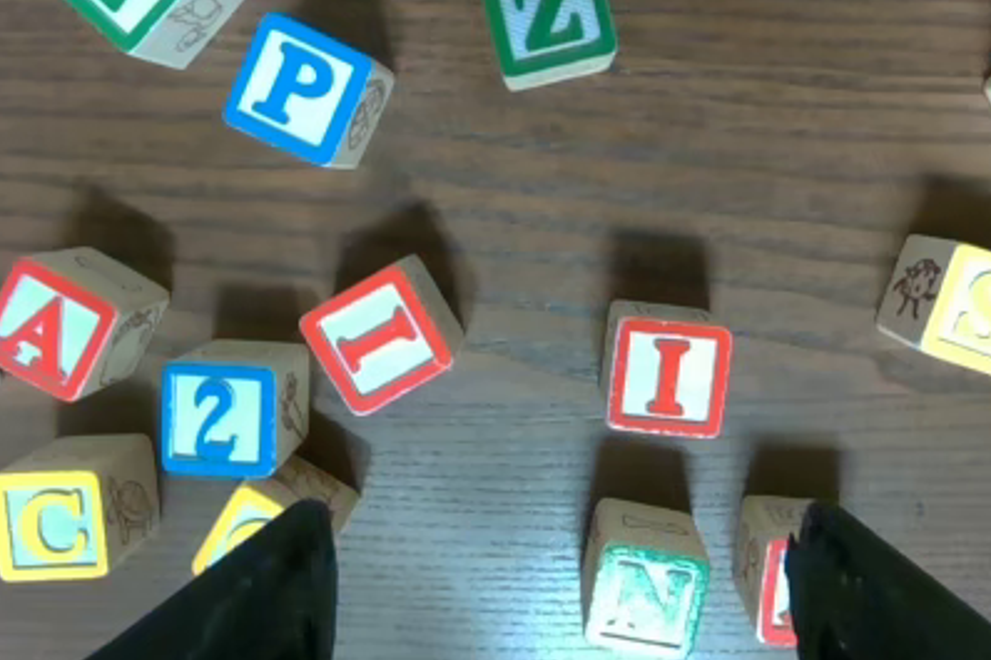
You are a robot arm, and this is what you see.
If I put my fingers on the left side of the green cube at (554, 28), from the camera's view, are they between the green cube at (554, 28) and the yellow cube at (974, 297)?
No

Rotate this picture by 180°. Which side is the yellow cube at (974, 297) on relative to the green cube at (554, 28), left or right?
Left

